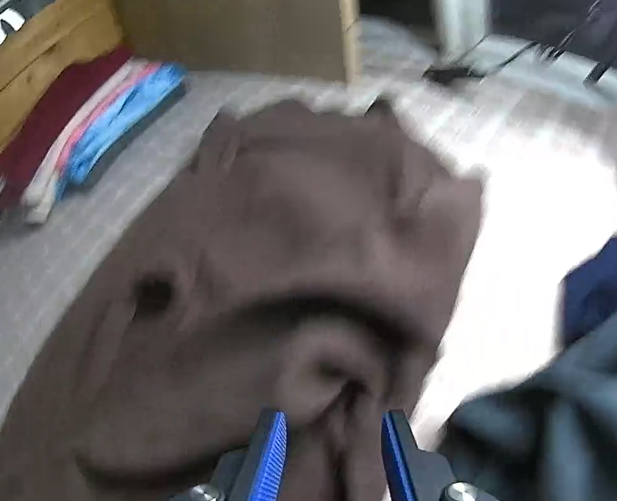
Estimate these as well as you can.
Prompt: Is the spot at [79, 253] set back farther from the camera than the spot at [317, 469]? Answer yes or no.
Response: Yes

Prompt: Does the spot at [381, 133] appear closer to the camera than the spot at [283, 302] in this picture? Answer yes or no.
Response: No

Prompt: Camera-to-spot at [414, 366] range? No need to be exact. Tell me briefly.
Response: 23 centimeters from the camera.

